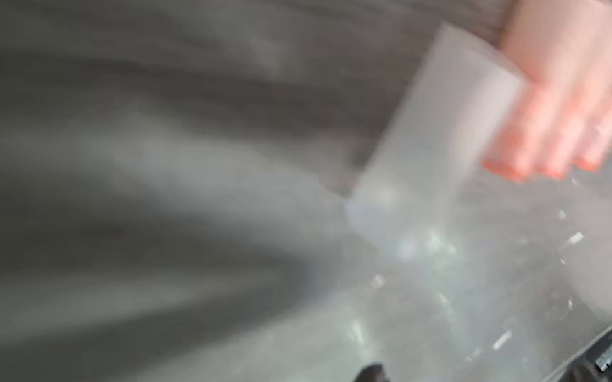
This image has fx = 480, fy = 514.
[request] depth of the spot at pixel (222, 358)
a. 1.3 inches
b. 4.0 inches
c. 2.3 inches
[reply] b
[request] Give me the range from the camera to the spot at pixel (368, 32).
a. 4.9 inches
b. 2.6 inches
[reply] b
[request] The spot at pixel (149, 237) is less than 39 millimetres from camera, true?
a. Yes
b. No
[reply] b
